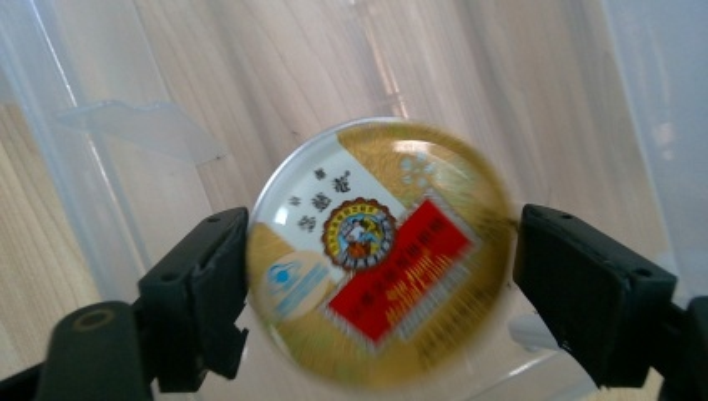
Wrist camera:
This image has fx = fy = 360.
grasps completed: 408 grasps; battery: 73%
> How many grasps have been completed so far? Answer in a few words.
408 grasps
> How far does the camera sit from point x=91, y=266?
0.160m
> camera to the round tin near x=379, y=251 distance pls
0.081m
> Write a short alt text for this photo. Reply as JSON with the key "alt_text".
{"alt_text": "A black robotic gripper around a round gold and white tin with a red label, above a clear plastic container."}
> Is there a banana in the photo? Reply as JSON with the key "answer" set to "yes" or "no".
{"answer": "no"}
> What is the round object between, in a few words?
the two black gripper fingers
> Point x=441, y=159 from point x=176, y=106, distance?
0.137m
